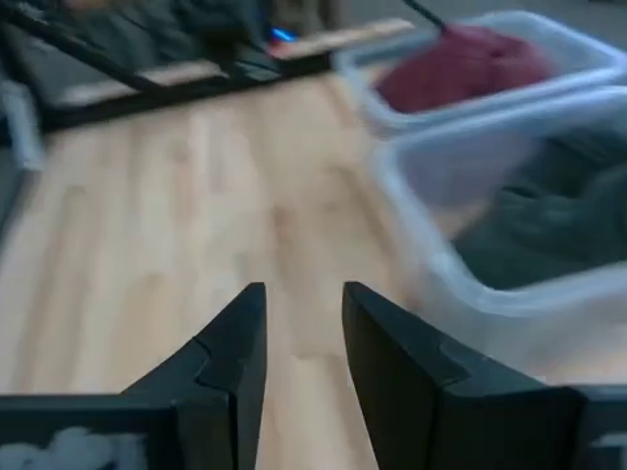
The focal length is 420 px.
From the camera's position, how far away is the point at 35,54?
2.207ft

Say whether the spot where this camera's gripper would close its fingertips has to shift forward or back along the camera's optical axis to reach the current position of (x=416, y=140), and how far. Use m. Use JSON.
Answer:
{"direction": "forward", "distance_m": 0.269}

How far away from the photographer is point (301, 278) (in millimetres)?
469

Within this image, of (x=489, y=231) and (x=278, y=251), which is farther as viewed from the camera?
(x=278, y=251)

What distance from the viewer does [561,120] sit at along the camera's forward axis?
401mm

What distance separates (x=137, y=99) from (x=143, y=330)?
0.498 m

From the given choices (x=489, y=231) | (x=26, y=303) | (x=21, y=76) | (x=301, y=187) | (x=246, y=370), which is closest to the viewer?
(x=246, y=370)

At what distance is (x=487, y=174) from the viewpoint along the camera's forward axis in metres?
0.423

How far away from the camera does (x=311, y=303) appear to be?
445 mm

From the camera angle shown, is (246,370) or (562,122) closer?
(246,370)

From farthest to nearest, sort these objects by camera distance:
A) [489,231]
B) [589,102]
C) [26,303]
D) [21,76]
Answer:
[21,76] > [26,303] > [589,102] > [489,231]

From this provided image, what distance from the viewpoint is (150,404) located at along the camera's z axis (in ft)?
0.110

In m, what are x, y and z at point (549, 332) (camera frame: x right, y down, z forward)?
(0.191, 0.079, 0.365)

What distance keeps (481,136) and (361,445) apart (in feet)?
0.932

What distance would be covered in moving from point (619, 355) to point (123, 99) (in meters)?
0.798

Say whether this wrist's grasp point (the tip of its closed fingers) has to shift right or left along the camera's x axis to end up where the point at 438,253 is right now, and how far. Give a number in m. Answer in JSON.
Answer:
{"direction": "right", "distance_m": 0.082}

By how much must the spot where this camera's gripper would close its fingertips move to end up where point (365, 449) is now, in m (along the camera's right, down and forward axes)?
(0.041, 0.154, 0.236)

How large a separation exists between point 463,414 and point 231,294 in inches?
16.48

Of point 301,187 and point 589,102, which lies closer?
point 589,102

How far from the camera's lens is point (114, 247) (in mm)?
521

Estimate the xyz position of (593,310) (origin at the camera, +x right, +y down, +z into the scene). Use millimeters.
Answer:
(228, 62, 371)

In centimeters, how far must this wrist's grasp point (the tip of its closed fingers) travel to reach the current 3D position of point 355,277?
35.8

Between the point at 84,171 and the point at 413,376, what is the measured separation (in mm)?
699

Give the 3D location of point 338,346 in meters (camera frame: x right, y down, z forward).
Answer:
(0.023, 0.106, 0.410)

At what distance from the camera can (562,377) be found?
377mm

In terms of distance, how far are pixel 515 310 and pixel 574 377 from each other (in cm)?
16.9

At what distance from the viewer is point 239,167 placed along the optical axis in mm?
616
